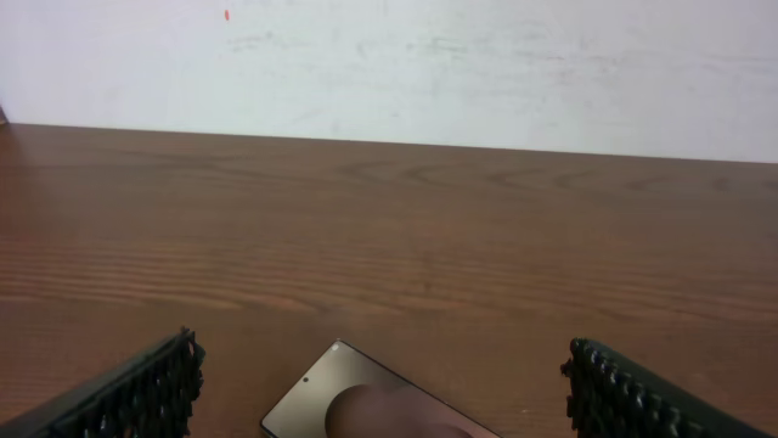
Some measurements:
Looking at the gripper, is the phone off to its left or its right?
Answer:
left
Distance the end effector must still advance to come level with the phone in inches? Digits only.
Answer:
4.0
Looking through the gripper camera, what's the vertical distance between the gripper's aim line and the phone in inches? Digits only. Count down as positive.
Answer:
5.5
